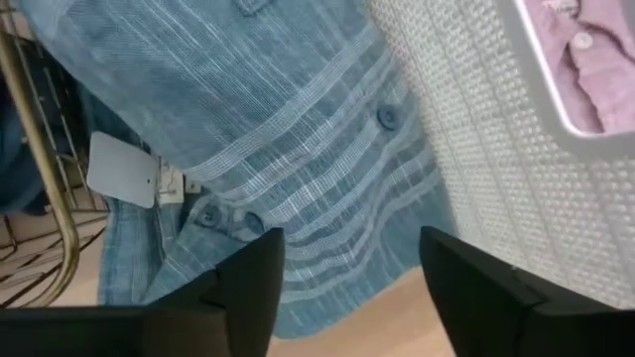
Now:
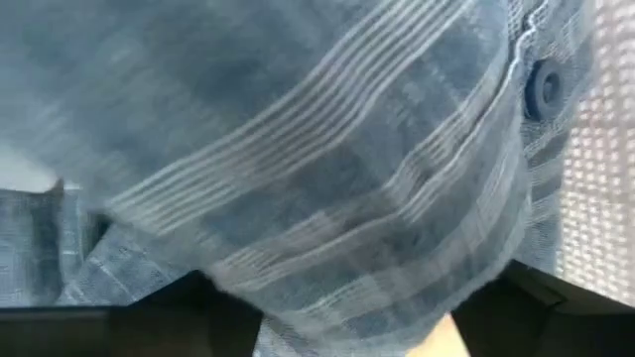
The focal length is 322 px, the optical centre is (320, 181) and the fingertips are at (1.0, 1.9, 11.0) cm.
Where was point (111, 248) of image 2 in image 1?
[187, 235]
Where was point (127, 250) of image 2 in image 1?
[196, 236]
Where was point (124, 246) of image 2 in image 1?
[194, 234]
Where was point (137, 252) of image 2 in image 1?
[201, 237]
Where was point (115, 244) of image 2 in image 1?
[189, 232]
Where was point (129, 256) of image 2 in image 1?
[197, 239]
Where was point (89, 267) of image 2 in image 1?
[177, 247]
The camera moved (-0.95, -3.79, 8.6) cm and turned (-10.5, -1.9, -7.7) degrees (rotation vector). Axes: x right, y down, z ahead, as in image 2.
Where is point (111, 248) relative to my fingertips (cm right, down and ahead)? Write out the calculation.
Same point in image 1: (187, 235)
Lens distortion: small
Without the rotation = (187, 235) rotated by (10.5, 1.9, 7.7) degrees = (198, 158)
Disparity in y = 158 − 248 = -90 px
Pixels from centre = 158 − 181 = -23 px
Depth = (focal length × move down − pixels from centre × move ahead) ÷ disparity = (322 × (-3.79) − (-23) × 8.6) ÷ (-90) = (-1220.38 − (-197.8)) ÷ (-90) = -1022.58 ÷ (-90) = 11.4 cm
Right of the camera = (x − centre x) × depth ÷ focal length = (111 − 320) × 11.4 ÷ 322 = -7.4 cm
Down from the camera = (y − centre y) × depth ÷ focal length = (248 − 181) × 11.4 ÷ 322 = 2.4 cm
From the fingertips = (right, down, depth) − fingertips = (-7.4, 2.4, 11.4) − (1.0, 1.9, 11.0) = (-8.4, 0.5, 0.4) cm
Would closing now pinch that exact spot? no
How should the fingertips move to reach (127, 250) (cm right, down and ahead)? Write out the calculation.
Same point in image 1: (196, 236)
Lens distortion: small
Without the rotation = (196, 236) rotated by (10.5, 1.9, 7.7) degrees = (207, 160)
Disparity in y = 160 − 250 = -90 px
Pixels from centre = 160 − 181 = -21 px
Depth = (focal length × move down − pixels from centre × move ahead) ÷ disparity = (322 × (-3.79) − (-21) × 8.6) ÷ (-90) = (-1220.38 − (-180.6)) ÷ (-90) = -1039.78 ÷ (-90) = 11.6 cm
Right of the camera = (x − centre x) × depth ÷ focal length = (127 − 320) × 11.6 ÷ 322 = -7.0 cm
Down from the camera = (y − centre y) × depth ÷ focal length = (250 − 181) × 11.6 ÷ 322 = 2.5 cm
From the fingertips = (right, down, depth) − fingertips = (-7.0, 2.5, 11.6) − (1.0, 1.9, 11.0) = (-8.0, 0.6, 0.6) cm
Would closing now pinch that exact spot? no
